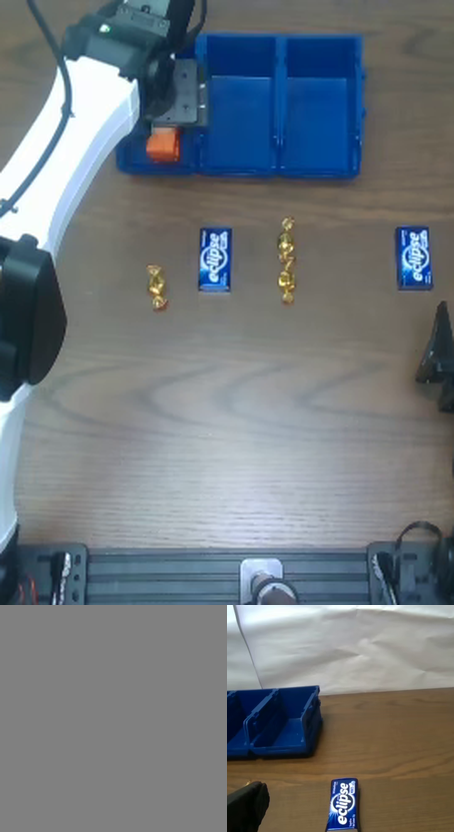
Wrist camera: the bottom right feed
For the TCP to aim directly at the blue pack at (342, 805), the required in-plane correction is 1.2 inches to the left and 5.5 inches down.
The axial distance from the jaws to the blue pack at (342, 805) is 4.0 inches.
